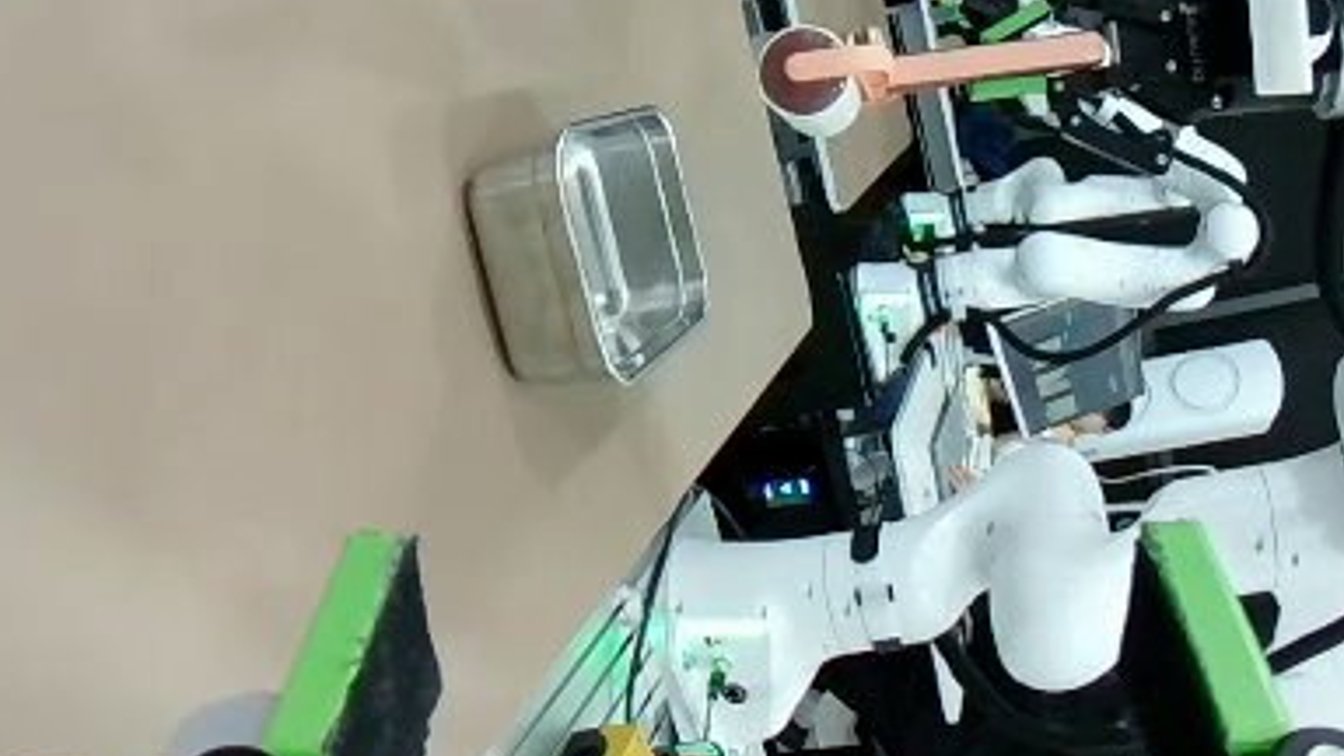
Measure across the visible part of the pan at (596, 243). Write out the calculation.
True size ≈ 11.7 cm
Edges: (560, 132), (618, 381)
Apparent size = √((618 - 560)² + (381 - 132)²) = 256 px
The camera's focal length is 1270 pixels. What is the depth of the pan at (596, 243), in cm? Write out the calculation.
Distance from the camera = focal length · true size / apparent size = 1270 · 11.7 / 256 = 58.0 cm
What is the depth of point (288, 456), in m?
0.417
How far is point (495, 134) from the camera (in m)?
0.634
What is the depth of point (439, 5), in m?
0.602
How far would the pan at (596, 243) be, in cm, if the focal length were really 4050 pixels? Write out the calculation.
Distance from the camera = focal length · true size / apparent size = 4050 · 11.7 / 256 = 185.1 cm
